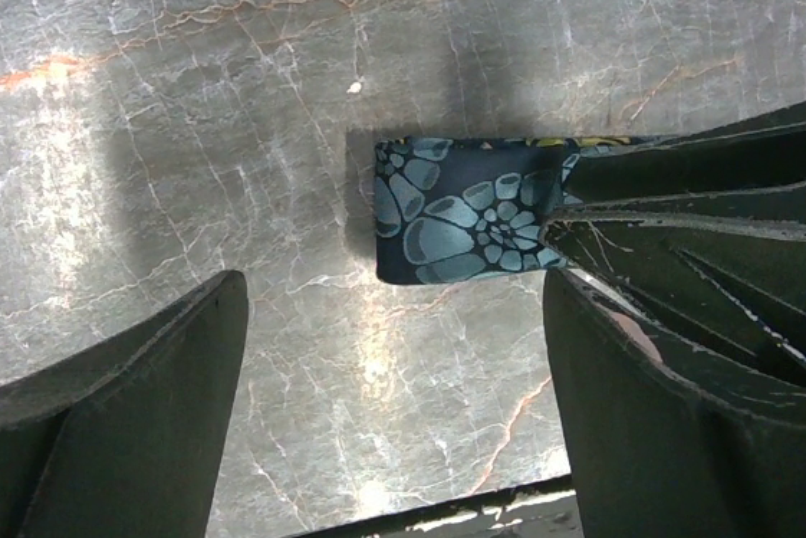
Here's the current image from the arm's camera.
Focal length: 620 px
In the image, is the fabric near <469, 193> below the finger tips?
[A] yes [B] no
[B] no
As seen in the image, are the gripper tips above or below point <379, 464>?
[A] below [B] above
[B] above
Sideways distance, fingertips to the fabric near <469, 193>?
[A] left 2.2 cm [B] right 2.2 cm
[B] right 2.2 cm
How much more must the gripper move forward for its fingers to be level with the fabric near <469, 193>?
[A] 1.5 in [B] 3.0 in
[A] 1.5 in
